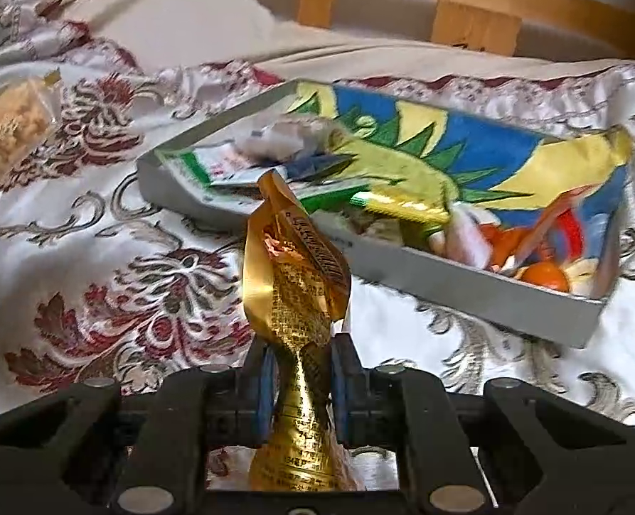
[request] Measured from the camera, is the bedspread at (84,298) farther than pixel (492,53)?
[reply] No.
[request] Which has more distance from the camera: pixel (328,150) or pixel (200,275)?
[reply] Pixel (328,150).
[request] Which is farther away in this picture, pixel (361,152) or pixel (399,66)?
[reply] Pixel (399,66).
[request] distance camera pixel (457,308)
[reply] 306 mm.
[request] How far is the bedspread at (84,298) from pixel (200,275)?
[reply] 72 mm.
